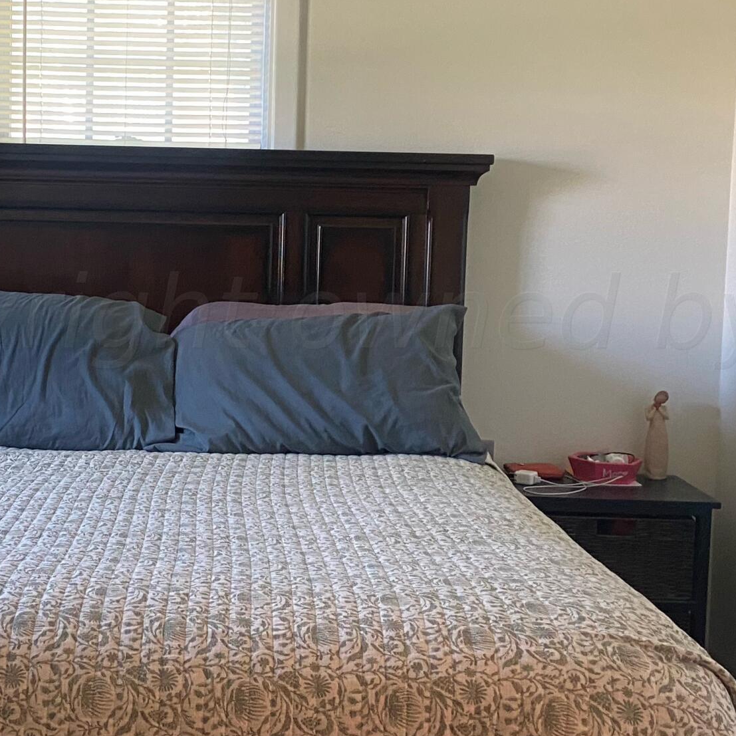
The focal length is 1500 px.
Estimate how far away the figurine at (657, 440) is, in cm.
354.2
